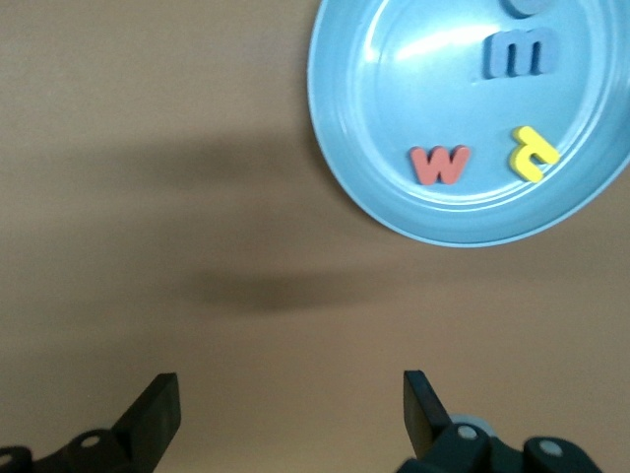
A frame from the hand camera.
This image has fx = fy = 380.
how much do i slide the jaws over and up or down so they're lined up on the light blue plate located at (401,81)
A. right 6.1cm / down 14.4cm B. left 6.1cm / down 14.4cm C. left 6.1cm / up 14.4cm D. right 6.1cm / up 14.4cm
D
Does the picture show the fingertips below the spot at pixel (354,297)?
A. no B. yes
B
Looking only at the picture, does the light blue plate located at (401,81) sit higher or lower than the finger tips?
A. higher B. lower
A
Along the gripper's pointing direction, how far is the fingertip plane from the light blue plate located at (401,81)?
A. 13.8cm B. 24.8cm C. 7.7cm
C
